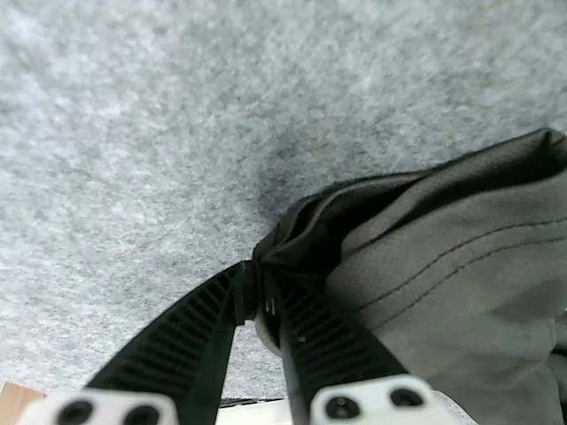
[request] quick q: the surface at (426,241) farther from cam than the surface at (29,321)? (Y/N)
[reply] N.
[request] Is the gap between the camera and the surface at (549,153) smaller than 0.04 metres? (Y/N)
[reply] N.
[request] How far does the surface at (156,196) lie from the point of view of this shot? In m, please.
[reply] Around 0.118 metres.
